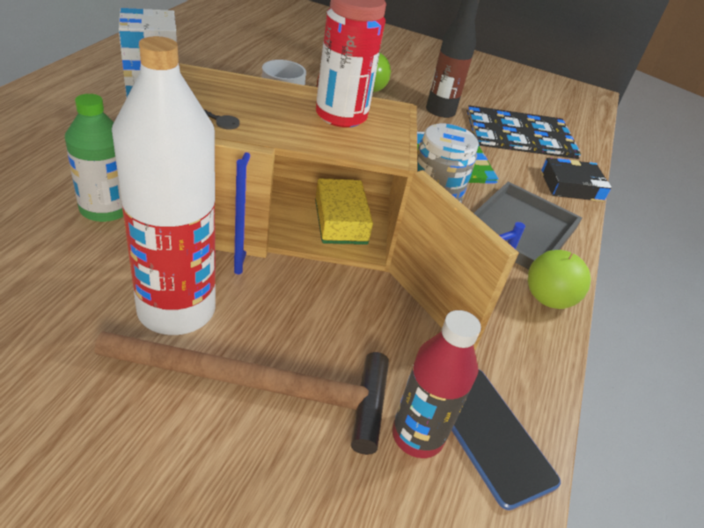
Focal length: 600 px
**Question:** Please compute the straight-line distance between the book at column 522, row 132 and the key at column 224, row 121.
Options: 25 inches | 52 inches
**Answer:** 25 inches

**Question:** Checking: how far is the book at column 522, row 132 from my camera right now?
Options: 101 inches | 44 inches | 67 inches | 154 inches
**Answer:** 44 inches

**Question:** What's the camera's distance to the hammer at column 268, row 379?
Options: 24 inches | 43 inches
**Answer:** 24 inches

